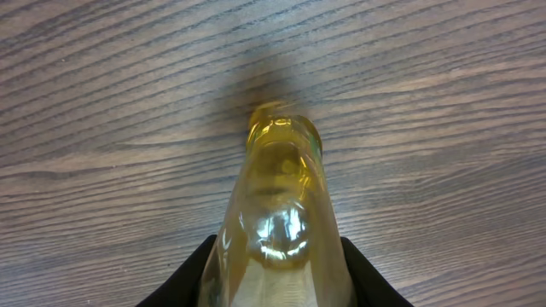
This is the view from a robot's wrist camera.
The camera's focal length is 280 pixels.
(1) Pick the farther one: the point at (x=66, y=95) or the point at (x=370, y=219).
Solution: I think the point at (x=370, y=219).
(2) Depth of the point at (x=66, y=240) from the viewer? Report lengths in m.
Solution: The camera is 0.203 m from the point at (x=66, y=240).
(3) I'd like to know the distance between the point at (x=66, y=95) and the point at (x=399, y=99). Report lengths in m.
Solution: The distance is about 0.215 m.
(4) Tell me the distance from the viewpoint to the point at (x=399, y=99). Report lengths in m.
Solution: I'd say 0.185 m.
